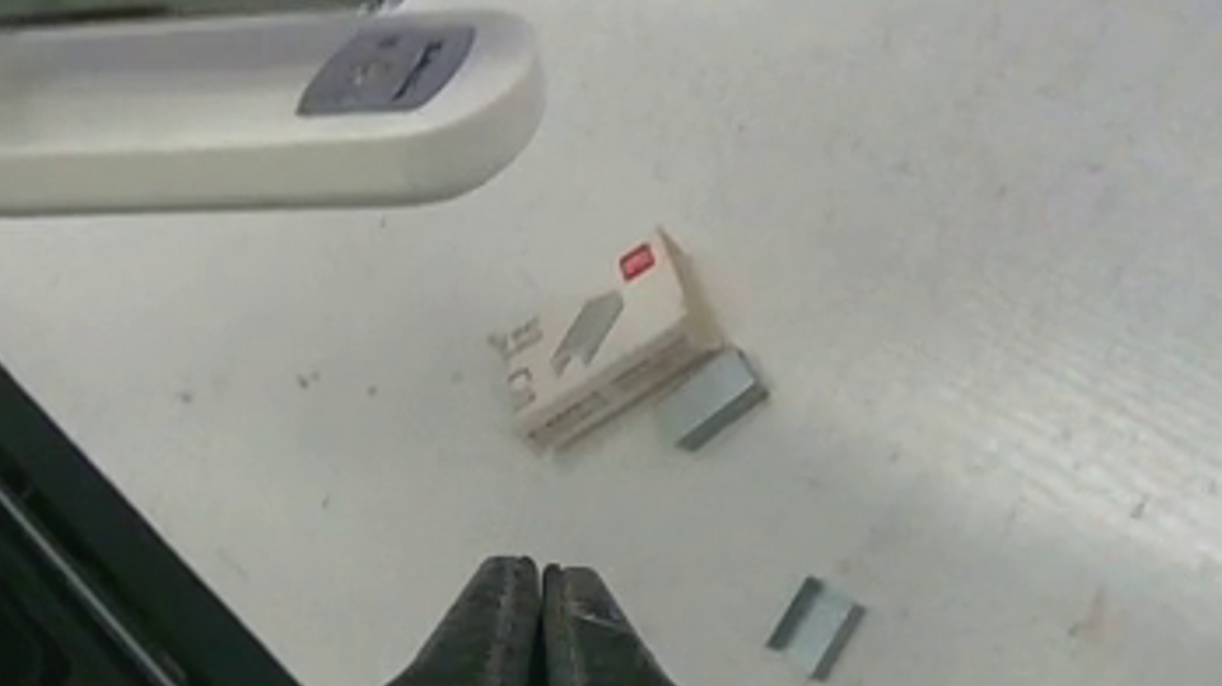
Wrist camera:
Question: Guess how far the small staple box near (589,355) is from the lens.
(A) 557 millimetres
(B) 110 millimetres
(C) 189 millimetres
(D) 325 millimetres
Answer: D

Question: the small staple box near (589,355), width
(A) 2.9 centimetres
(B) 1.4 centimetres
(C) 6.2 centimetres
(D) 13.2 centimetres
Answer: A

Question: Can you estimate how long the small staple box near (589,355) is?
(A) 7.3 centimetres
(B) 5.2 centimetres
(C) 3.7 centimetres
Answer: B

